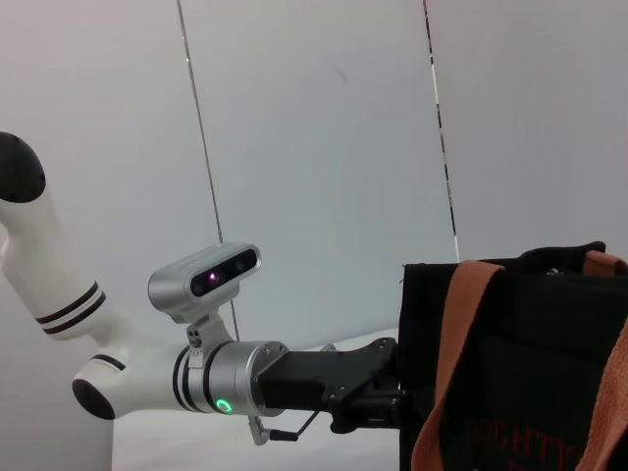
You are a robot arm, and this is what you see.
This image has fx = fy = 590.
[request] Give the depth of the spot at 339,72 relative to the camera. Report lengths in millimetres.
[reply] Around 950 mm
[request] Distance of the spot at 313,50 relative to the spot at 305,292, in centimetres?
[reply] Around 38.2 cm
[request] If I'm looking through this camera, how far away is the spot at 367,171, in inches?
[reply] Around 38.2 in
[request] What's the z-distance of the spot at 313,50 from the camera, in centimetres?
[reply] Around 93.5 cm
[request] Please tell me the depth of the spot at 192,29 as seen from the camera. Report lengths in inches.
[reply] Around 34.6 in
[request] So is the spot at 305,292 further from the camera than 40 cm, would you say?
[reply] Yep
